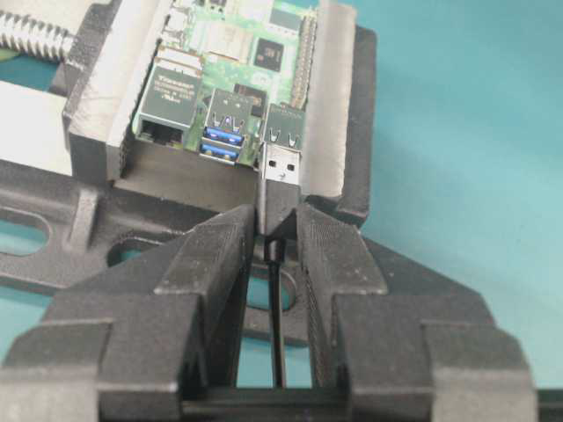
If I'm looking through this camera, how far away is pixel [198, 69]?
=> 21.1 centimeters
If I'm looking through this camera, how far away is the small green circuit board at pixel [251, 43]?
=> 22.9 centimeters
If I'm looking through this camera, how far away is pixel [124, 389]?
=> 6.7 centimeters
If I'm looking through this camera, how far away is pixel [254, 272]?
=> 23.8 centimeters
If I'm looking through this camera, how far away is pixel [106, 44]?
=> 21.0 centimeters
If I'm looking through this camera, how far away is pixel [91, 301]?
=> 8.4 centimeters
